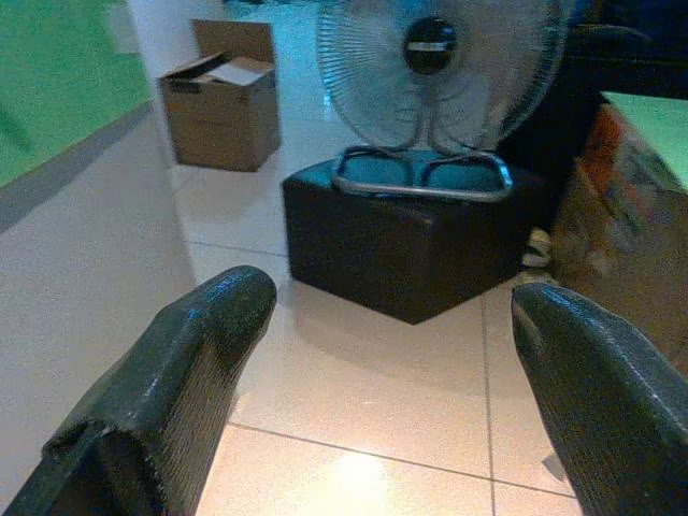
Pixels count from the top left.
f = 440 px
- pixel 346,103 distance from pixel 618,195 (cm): 56.5
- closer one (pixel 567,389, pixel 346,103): pixel 567,389
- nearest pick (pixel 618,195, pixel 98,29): pixel 98,29
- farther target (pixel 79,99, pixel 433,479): pixel 433,479
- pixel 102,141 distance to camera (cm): 46.6
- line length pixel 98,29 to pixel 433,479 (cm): 81.4
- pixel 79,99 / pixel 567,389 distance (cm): 49.5
